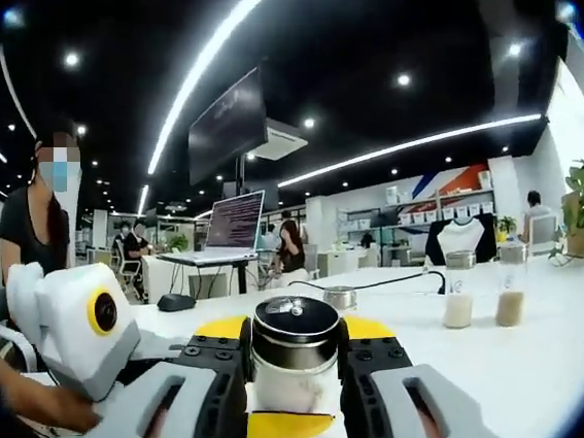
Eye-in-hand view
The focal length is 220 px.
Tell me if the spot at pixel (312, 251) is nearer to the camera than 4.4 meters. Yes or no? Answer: yes
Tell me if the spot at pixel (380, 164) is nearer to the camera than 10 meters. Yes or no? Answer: yes
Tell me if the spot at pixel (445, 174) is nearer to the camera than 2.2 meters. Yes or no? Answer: no
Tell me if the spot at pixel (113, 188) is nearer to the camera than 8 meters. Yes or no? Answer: yes
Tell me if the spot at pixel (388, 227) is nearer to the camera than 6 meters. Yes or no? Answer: yes
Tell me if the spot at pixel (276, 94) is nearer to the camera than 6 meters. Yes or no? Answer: yes
